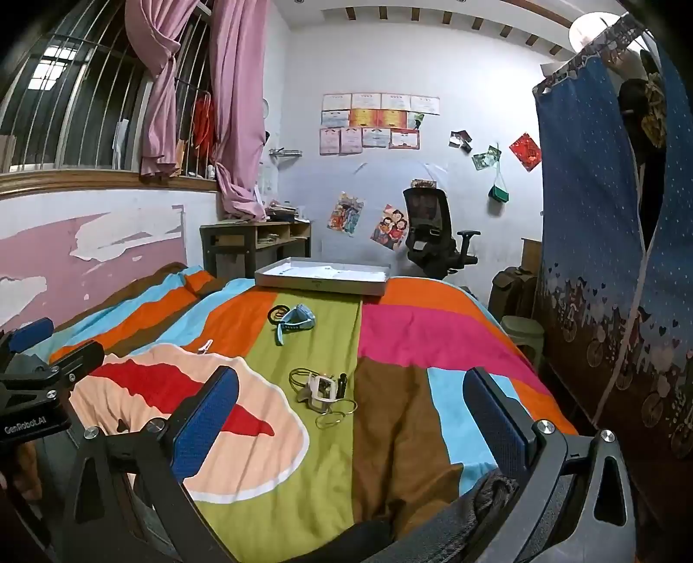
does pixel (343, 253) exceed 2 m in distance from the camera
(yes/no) Yes.
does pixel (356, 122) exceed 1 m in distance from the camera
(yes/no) Yes.
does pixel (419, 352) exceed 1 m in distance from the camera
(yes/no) No.
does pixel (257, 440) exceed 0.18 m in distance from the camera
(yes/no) Yes.
